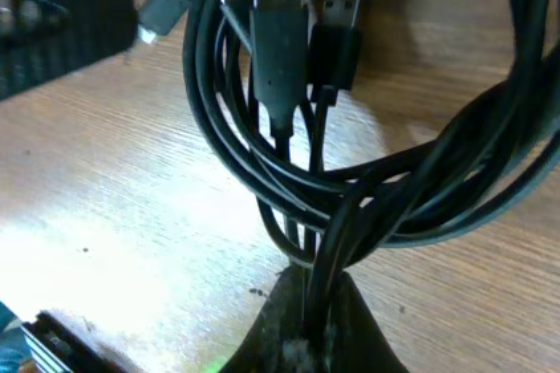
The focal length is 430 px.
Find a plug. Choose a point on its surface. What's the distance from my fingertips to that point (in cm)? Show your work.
Where the fingertips would meet: pixel (323, 290), depth ≈ 9.5 cm
Plug: pixel (279, 13), depth ≈ 10.4 cm
Ahead = object depth - fingertip depth = 10.4 - 9.5 = 0.9 cm
Right of the fingertips ≈ -1.1 cm
Down from the fingertips ≈ -6.3 cm
Total distance = √(ahead² + right² + down²) = √(0.9² + (-1.1)² + (-6.3)²) = 6.5 cm
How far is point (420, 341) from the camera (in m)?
0.15
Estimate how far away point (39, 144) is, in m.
0.29
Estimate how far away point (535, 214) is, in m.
0.12
